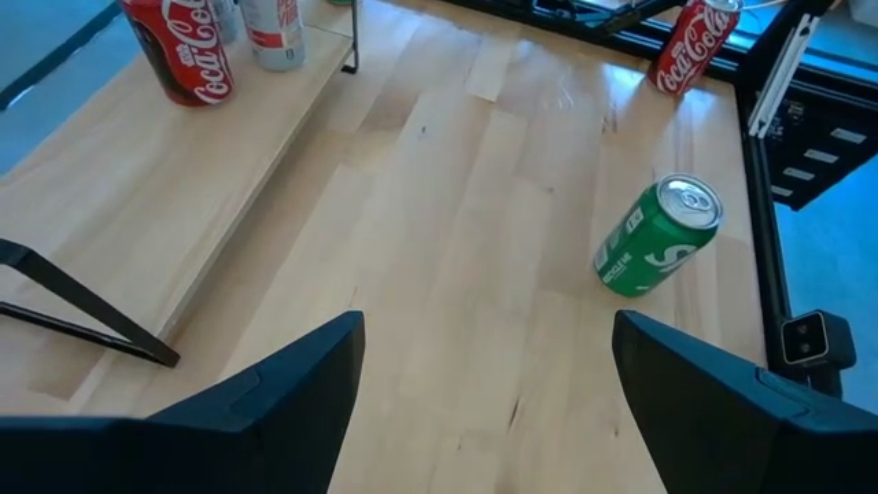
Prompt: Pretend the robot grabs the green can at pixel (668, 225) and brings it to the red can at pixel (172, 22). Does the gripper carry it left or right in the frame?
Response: left

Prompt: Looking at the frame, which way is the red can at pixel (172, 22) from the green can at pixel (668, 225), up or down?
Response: up

